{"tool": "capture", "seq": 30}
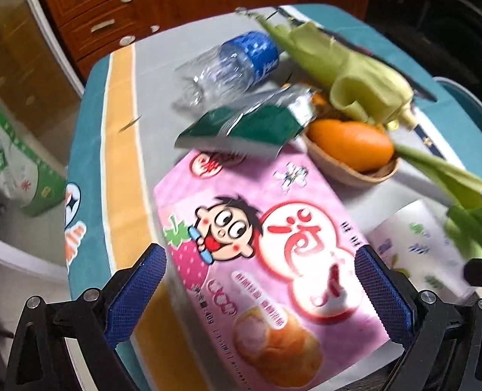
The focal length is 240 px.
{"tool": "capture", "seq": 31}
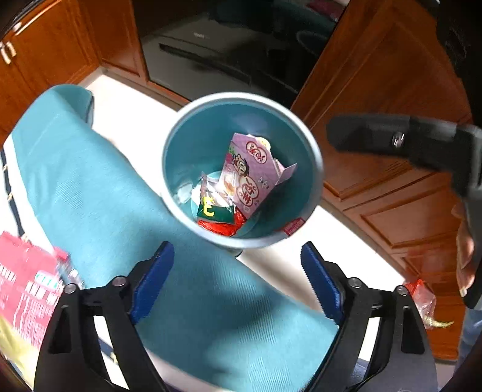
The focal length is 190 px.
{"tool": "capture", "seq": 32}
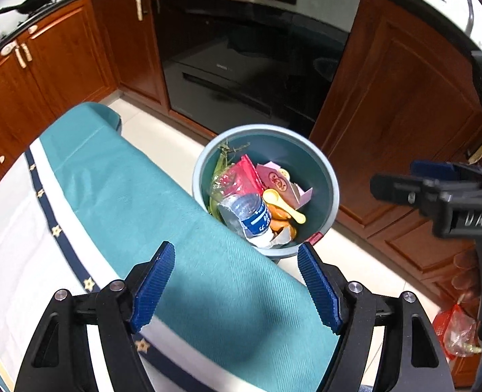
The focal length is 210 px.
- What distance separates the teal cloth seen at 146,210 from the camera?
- 0.220 m
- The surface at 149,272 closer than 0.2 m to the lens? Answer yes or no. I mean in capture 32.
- Yes
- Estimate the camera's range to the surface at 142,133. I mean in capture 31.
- 0.694 m
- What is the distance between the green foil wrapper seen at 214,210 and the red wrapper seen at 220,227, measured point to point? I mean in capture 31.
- 0.045 m
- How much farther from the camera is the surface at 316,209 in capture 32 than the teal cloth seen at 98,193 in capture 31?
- 0.223 m
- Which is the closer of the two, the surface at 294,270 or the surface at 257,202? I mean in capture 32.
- The surface at 257,202
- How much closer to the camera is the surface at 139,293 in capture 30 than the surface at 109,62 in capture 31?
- 0.535 m
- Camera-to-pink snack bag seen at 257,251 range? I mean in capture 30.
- 0.142 m
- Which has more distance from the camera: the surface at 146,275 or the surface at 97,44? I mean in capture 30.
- The surface at 97,44
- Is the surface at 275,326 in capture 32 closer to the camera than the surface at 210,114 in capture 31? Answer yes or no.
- Yes
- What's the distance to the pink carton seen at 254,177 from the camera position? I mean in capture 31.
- 0.344 m
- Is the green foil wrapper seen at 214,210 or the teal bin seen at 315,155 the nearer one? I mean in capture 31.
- The teal bin
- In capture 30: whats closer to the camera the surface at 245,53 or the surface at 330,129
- The surface at 330,129
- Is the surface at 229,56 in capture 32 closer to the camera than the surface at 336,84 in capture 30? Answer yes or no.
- No
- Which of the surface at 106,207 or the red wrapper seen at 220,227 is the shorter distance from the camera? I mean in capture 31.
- The surface at 106,207
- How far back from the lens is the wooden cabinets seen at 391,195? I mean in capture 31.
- 0.420 m
